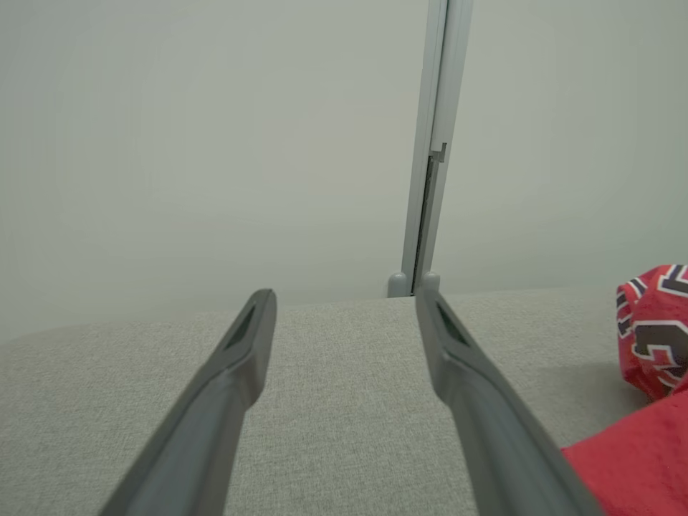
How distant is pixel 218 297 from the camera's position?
71.4 centimetres

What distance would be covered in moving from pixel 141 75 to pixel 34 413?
19.36 inches

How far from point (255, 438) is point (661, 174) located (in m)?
0.95

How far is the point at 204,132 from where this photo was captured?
587mm

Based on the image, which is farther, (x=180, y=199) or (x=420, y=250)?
(x=420, y=250)

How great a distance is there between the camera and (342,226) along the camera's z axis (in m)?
0.69

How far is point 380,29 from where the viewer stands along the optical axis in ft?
1.84

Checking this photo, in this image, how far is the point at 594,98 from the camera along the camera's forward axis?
64.4 cm

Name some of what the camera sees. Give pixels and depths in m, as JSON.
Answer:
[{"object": "grey post", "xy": [430, 143], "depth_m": 0.652}, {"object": "pale wall", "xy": [110, 143], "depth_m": 0.573}]

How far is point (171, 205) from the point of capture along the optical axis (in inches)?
24.66

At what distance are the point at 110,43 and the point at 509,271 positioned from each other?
2.753ft

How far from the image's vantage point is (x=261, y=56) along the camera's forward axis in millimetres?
554

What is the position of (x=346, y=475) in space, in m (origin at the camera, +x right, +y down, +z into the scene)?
(0.002, 0.130, 0.203)

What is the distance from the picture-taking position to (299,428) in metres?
0.23

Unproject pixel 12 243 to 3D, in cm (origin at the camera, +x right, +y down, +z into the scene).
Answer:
(-57.9, -2.6, 61.2)

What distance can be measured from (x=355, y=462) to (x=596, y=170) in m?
0.78

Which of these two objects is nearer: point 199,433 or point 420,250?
point 199,433

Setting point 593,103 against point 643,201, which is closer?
point 593,103
